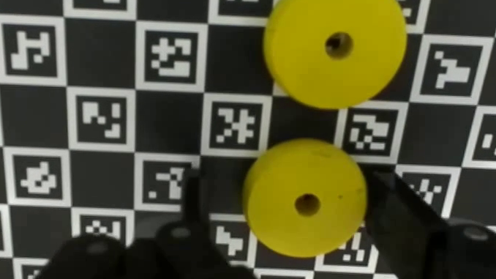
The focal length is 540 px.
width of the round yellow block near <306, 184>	36 mm
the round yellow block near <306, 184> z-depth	155 mm
